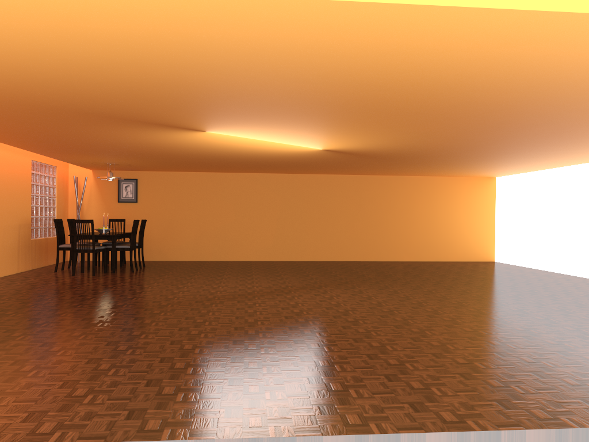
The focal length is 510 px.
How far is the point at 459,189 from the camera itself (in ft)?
33.9

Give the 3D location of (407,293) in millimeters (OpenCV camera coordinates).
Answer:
(1292, 832, 5832)

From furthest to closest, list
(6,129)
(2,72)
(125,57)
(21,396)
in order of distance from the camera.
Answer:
1. (6,129)
2. (2,72)
3. (125,57)
4. (21,396)

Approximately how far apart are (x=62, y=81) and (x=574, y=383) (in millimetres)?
3483

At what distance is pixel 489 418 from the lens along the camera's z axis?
2210 mm

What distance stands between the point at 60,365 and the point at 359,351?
1.80 metres

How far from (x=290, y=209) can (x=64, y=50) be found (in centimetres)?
747

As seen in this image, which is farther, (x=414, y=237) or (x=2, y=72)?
(x=414, y=237)

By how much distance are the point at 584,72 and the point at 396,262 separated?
23.9 ft

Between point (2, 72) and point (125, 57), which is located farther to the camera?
point (2, 72)

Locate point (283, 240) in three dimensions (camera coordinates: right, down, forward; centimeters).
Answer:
(-22, 38, 1001)

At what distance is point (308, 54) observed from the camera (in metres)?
2.67

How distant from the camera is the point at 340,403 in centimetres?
236

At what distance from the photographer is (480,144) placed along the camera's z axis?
580 cm

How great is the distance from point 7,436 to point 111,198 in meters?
8.17

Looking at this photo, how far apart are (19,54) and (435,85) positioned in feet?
7.97

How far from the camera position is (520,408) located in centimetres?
232

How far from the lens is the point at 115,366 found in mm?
2914

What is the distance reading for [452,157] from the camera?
23.4ft

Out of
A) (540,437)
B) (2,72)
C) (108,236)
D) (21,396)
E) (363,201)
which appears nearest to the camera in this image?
(540,437)

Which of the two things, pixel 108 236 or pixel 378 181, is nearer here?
pixel 108 236

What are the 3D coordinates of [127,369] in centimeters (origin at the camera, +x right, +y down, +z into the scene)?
(-93, 83, 285)

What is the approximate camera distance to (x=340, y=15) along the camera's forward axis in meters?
2.15
